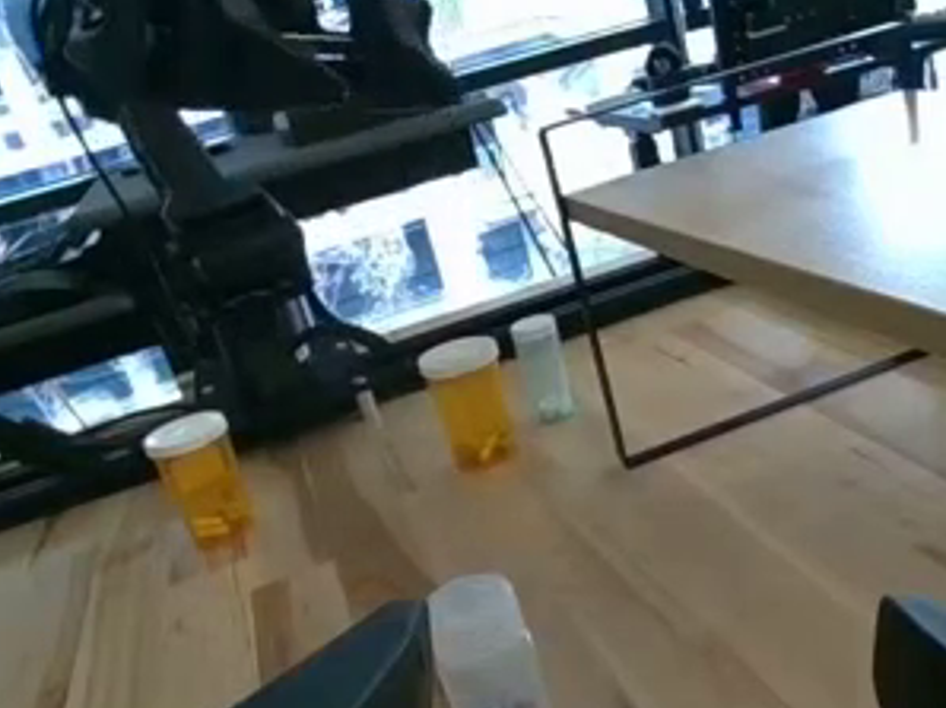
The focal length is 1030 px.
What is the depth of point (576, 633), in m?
0.417
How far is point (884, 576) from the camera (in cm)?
40.3
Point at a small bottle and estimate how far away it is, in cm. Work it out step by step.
Location: (547, 392)
Endpoints: (530, 316), (554, 421)
Apparent size = √((554 - 530)² + (421 - 316)²) = 108 px
True size ≈ 6.5 cm
Depth = focal length · true size / apparent size = 1030 · 6.5 / 108 = 62.0 cm
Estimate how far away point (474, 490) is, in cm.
56.4
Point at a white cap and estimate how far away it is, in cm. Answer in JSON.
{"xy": [195, 430], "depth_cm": 56.5}
